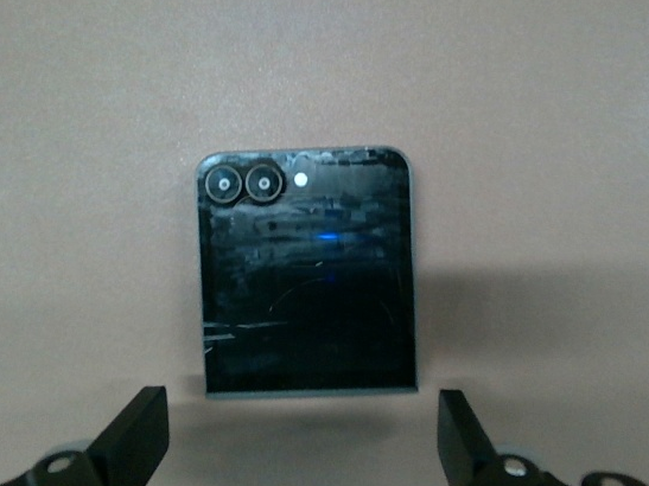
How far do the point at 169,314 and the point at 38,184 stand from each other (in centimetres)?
6.8

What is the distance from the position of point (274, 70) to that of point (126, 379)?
0.413ft

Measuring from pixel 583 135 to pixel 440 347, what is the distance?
92 mm

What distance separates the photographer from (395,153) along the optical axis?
0.511 ft

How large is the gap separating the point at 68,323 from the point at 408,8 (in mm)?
169

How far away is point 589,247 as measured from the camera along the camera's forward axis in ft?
0.530

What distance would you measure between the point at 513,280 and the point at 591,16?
0.098 meters

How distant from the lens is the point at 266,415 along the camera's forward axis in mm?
170

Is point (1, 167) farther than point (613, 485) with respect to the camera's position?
Yes

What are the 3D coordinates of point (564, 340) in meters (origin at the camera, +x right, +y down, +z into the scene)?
(0.087, 0.036, 0.164)

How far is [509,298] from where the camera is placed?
164 millimetres

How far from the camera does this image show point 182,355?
17.1 centimetres

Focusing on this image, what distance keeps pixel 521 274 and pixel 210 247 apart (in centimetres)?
11.0

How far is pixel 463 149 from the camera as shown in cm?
16.2

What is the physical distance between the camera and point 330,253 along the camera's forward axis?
0.157 m

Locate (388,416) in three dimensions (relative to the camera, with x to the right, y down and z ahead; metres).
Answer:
(0.024, 0.064, 0.169)

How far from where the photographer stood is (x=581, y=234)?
6.35 inches

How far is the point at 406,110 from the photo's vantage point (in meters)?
0.162

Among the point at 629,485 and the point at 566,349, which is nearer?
the point at 629,485

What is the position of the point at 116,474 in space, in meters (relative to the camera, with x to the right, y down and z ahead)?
(-0.052, 0.059, 0.118)

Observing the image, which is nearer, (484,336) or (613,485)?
(613,485)
